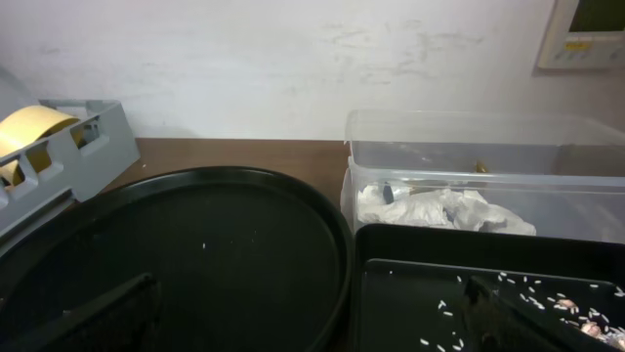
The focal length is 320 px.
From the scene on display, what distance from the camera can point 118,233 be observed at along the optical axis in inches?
14.97

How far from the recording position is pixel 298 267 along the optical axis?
0.33 m

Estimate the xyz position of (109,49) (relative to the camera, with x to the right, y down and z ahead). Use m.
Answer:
(-0.364, -0.229, 0.572)

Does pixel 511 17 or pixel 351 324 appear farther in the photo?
pixel 511 17

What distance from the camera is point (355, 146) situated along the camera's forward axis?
45.5 cm

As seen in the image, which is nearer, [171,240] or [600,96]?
[171,240]

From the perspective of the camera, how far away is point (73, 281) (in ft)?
1.04

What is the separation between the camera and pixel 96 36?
0.56 meters

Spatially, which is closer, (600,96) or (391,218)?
(391,218)

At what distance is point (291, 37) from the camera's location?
538mm

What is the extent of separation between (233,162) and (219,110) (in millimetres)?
132

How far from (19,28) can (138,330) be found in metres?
0.75

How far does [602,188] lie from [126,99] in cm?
71.9

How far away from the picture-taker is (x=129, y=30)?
553 mm

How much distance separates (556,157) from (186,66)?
61.8cm

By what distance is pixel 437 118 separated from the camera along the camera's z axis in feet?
1.44

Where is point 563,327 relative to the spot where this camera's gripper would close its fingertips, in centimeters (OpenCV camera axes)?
(5.2, -0.4, -3.1)

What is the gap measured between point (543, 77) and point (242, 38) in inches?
20.44

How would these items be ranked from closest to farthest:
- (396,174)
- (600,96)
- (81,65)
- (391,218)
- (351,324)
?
1. (351,324)
2. (396,174)
3. (391,218)
4. (600,96)
5. (81,65)

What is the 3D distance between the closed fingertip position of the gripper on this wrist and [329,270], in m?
0.23

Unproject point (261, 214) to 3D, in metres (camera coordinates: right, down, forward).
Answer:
(-0.062, 0.050, 0.406)

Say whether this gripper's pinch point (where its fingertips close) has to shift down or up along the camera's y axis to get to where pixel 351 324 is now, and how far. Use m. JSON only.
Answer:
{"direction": "down", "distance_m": 0.089}

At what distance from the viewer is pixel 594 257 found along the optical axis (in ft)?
0.97

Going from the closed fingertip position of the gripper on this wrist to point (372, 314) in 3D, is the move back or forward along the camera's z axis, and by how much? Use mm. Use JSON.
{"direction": "forward", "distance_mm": 182}

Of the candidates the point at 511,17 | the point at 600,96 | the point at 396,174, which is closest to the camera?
the point at 396,174

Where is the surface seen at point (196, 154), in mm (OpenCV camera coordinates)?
(-205, -37, 574)

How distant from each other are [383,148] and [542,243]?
0.23m
